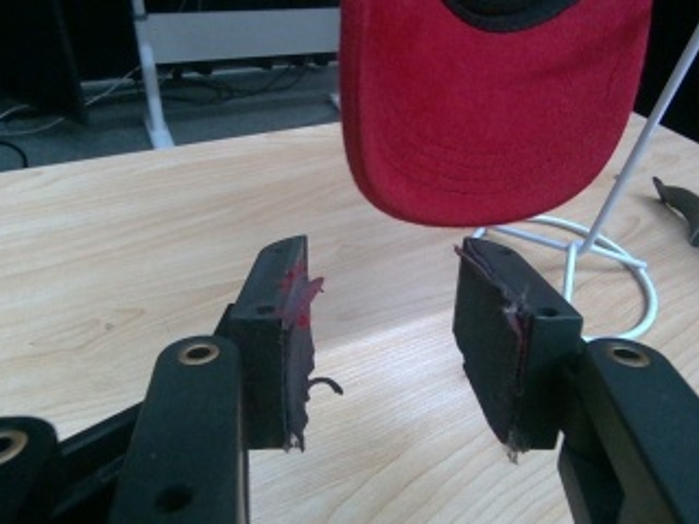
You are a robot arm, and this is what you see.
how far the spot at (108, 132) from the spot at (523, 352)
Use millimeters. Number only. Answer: 1840
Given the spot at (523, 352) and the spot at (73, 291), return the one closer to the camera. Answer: spot at (523, 352)
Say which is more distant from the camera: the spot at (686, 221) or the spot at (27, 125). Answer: spot at (27, 125)
